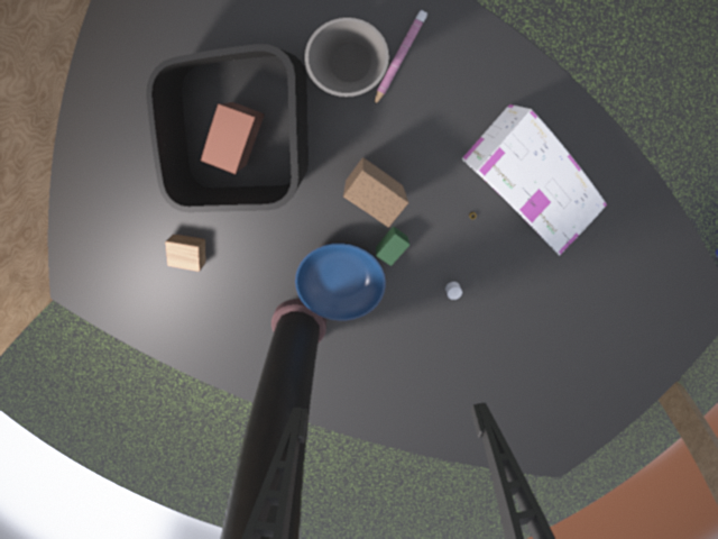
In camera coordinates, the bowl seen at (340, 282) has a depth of 52.8 cm.
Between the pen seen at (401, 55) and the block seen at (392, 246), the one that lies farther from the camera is the block.
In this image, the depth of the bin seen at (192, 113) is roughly 40.1 cm.
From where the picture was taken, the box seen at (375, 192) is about 38.8 cm away.
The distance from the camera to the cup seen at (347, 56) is 36.9 cm.
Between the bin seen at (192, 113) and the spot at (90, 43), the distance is 22.6 cm.
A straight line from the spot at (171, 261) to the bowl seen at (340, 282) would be 26.6 cm long.
